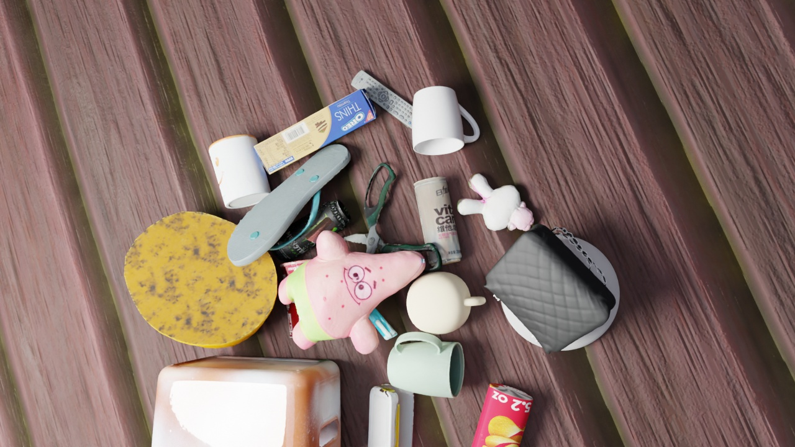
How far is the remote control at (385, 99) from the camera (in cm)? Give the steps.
Edge pixels: (355, 75), (412, 118)
Real size parallel to the image plane: about 12.0 cm
Size in the image = sqrt((412 - 355)^2 + (118 - 75)^2) = 71 px
Focal length: about 570 px
Distance = focal length * real size / size in the image = 570 * 12.0 / 71 = 96.3 cm
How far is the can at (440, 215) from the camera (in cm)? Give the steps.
Edge pixels: (428, 177), (446, 264)
Real size parallel to the image plane: about 14.1 cm
Size in the image = sqrt((446 - 428)^2 + (264 - 177)^2) = 89 px
Distance = focal length * real size / size in the image = 570 * 14.1 / 89 = 90.3 cm
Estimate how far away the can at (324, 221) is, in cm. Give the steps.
Edge pixels: (274, 254), (344, 207)
Real size parallel to the image plane: about 14.0 cm
Size in the image = sqrt((344 - 274)^2 + (254 - 207)^2) = 84 px
Distance = focal length * real size / size in the image = 570 * 14.0 / 84 = 95.0 cm
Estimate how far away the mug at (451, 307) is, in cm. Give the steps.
Edge pixels: (415, 326), (462, 279)
Real size parallel to the image plane: about 10.2 cm
Size in the image = sqrt((462 - 415)^2 + (326 - 279)^2) = 66 px
Distance = focal length * real size / size in the image = 570 * 10.2 / 66 = 88.1 cm
